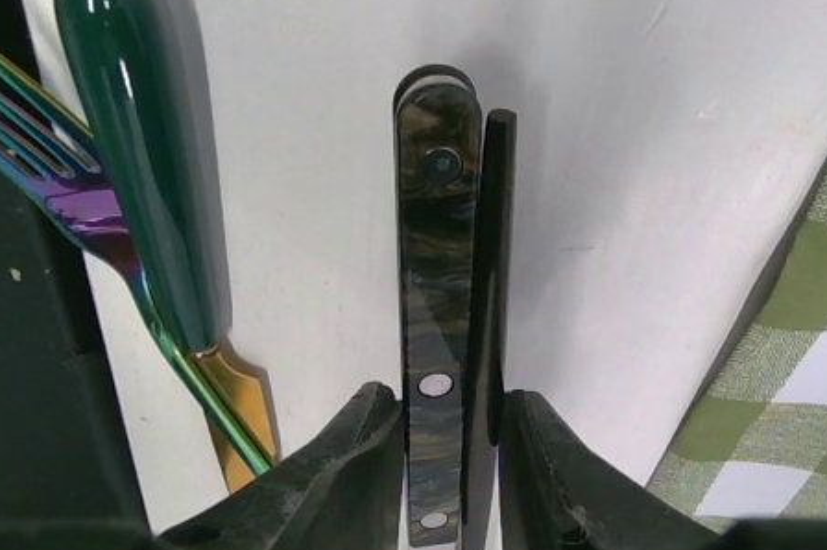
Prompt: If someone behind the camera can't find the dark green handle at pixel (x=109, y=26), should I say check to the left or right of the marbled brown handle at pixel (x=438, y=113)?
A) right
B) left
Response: B

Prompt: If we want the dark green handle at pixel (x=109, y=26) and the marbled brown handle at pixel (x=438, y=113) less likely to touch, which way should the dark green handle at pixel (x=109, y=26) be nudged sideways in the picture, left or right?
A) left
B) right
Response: A

